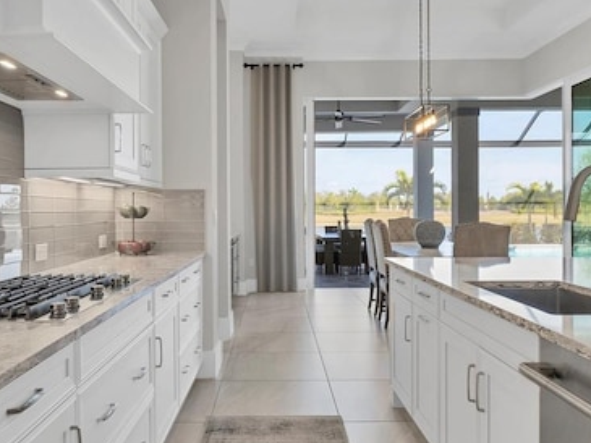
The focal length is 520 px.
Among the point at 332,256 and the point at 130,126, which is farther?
the point at 332,256

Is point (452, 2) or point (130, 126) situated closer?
point (130, 126)

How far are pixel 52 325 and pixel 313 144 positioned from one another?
20.9 feet

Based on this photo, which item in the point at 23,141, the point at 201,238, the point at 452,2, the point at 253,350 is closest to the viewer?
the point at 23,141

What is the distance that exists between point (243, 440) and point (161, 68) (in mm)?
2365

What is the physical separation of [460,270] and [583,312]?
22.9 inches

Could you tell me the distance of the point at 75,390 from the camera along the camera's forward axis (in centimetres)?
139

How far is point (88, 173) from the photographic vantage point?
2.44 m

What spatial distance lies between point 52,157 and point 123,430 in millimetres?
1316

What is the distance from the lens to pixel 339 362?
4.04 metres

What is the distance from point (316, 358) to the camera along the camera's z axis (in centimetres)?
415

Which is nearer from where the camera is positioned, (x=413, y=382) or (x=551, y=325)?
(x=551, y=325)

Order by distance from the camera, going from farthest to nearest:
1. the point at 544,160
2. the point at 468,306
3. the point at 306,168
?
the point at 544,160
the point at 306,168
the point at 468,306

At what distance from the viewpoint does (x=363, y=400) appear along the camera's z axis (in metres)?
3.29

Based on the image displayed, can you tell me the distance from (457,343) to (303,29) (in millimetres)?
5408

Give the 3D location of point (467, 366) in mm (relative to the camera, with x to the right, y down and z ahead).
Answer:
(612, 517, 1930)

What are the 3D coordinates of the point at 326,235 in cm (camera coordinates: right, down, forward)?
(59, 26, 1037)

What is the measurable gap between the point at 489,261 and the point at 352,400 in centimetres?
119

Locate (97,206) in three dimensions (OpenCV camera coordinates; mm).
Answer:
(-1280, -102, 3312)

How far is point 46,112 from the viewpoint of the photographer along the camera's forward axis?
245 centimetres

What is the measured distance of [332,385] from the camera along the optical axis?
3547 millimetres

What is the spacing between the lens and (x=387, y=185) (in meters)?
10.8

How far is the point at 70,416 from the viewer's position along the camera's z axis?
1.36 m
